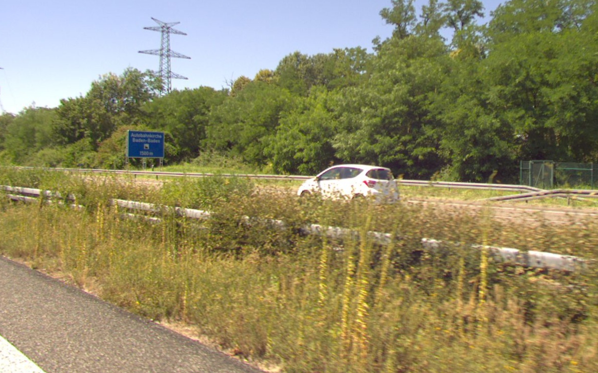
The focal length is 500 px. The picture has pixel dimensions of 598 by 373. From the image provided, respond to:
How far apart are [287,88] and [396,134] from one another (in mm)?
27123

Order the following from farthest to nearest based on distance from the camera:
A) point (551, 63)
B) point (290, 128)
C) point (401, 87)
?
1. point (290, 128)
2. point (401, 87)
3. point (551, 63)

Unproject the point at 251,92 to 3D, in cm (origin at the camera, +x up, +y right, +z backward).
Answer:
(1102, -571, -6129)

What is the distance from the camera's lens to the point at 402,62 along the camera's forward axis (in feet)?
131

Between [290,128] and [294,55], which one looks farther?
[294,55]

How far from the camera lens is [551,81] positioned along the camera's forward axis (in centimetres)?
3041

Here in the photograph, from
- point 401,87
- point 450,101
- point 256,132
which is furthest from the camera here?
point 256,132

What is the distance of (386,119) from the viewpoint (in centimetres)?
3548

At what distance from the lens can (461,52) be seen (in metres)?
50.2

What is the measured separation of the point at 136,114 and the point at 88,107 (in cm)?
603

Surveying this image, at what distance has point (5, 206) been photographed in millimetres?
12518

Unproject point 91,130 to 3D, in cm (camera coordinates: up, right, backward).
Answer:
(699, -2592, -6657)

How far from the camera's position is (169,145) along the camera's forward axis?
212 feet

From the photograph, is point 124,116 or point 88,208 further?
point 124,116

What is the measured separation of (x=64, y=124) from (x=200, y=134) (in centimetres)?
2142

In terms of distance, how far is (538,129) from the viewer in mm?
31753

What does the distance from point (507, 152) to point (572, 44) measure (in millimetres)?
8531

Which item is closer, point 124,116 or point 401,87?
point 401,87

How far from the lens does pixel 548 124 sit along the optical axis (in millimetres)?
30660

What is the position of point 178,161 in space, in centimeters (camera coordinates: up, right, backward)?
(307, -1473, -6440)

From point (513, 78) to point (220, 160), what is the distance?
37.5m

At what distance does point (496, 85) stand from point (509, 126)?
12.3ft

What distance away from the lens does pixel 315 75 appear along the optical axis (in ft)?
247
